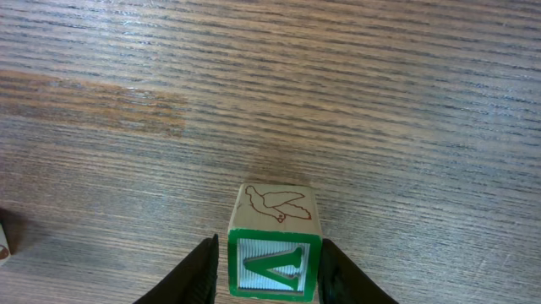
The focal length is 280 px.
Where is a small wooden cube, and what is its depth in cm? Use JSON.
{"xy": [275, 227], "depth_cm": 8.6}
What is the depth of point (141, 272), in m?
0.14
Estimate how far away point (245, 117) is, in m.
0.10
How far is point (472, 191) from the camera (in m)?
0.11
